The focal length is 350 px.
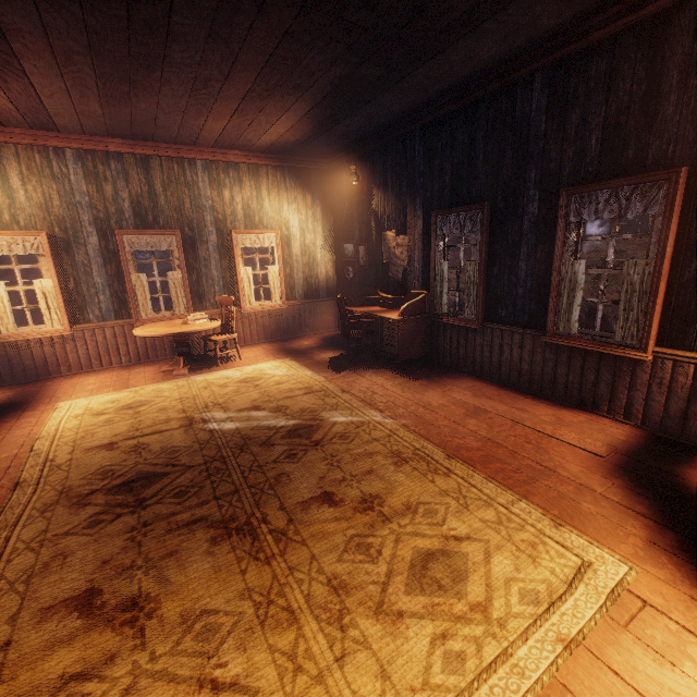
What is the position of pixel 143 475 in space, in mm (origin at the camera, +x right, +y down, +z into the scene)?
(-1839, 1136, 3121)

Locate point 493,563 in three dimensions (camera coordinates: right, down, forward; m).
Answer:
(0.88, 1.30, 2.11)

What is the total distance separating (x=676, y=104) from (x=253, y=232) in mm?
6536

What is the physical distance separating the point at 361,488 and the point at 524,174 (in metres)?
4.07

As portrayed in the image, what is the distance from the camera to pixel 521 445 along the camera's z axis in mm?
3400

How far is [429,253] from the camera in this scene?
228 inches

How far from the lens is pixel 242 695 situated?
1.52m

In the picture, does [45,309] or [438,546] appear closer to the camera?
[438,546]

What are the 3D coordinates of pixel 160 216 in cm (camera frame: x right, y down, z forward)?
(-352, -248, 654)

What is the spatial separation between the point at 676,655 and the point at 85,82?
22.7 feet

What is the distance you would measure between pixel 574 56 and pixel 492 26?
945mm

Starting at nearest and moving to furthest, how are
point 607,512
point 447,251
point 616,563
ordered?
point 616,563 < point 607,512 < point 447,251

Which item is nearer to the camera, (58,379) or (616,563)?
(616,563)

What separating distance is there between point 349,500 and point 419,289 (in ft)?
14.1

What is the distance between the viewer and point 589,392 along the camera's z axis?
397 cm

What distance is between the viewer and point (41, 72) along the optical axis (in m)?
3.82

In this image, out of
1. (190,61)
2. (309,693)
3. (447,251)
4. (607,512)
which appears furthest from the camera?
(447,251)

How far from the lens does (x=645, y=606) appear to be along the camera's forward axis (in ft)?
6.10

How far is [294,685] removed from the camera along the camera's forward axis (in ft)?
5.08

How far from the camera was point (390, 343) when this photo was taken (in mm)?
5965

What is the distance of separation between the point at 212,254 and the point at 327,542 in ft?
20.9

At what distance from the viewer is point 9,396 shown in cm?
535

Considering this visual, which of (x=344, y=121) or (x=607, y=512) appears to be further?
(x=344, y=121)
